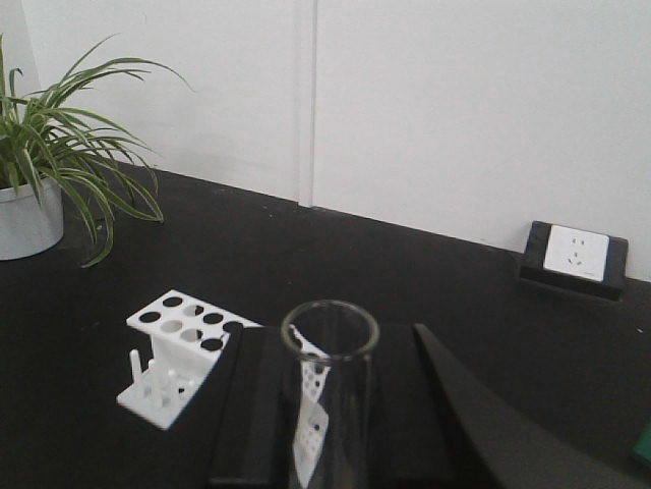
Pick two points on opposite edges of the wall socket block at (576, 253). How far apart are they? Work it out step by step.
Real size ~ 10.0 cm
Edges: (569, 288), (581, 230)
Apparent size = sqrt((581 - 569)**2 + (288 - 230)**2) = 59 px
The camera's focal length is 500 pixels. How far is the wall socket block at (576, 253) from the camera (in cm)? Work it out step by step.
Distance from the camera = focal length * real size / apparent size = 500 * 10.0 / 59 = 84.7 cm
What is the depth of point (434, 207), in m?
0.934
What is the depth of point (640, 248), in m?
0.814
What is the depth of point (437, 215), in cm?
93.9
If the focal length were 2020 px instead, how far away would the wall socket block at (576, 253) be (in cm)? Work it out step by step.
Distance from the camera = focal length * real size / apparent size = 2020 * 10.0 / 59 = 342.4 cm
